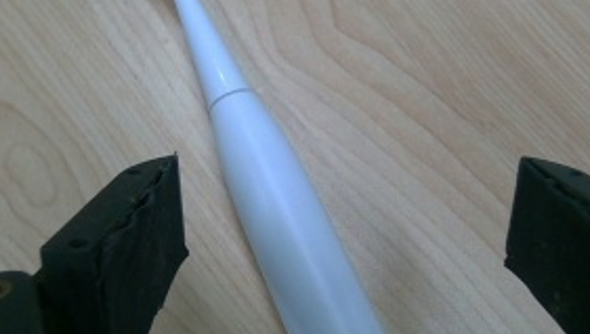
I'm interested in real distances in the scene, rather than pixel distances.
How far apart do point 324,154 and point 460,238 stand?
54 mm

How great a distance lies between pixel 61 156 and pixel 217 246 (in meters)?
0.061

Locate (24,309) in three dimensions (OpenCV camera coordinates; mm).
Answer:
(-36, 19, 62)

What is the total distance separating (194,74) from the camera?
16.6 centimetres

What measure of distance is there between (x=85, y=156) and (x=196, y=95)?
0.042m

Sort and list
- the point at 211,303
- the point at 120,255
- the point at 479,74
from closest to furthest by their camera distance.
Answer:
1. the point at 120,255
2. the point at 211,303
3. the point at 479,74

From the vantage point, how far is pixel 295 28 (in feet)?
0.569

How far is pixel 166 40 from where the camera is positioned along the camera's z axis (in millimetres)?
170

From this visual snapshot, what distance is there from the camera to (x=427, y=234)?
15.1cm

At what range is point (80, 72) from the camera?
165 mm

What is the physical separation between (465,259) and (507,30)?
0.093 m

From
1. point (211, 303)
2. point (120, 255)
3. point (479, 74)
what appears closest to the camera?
point (120, 255)

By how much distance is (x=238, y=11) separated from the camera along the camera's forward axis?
17.5 cm

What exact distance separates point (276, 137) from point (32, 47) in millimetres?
99

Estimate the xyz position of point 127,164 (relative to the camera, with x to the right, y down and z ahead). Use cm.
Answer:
(-5.6, -0.1, 15.5)

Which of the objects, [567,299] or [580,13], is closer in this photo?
[567,299]

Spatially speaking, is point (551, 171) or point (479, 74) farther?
point (479, 74)

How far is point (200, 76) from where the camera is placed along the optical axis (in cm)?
15.9

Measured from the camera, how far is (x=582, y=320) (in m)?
0.076

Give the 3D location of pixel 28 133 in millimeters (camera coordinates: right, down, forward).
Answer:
(-91, -12, 157)

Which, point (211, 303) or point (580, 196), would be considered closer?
point (580, 196)

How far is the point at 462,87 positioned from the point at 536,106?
0.028 meters

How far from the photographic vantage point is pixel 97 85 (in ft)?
0.536
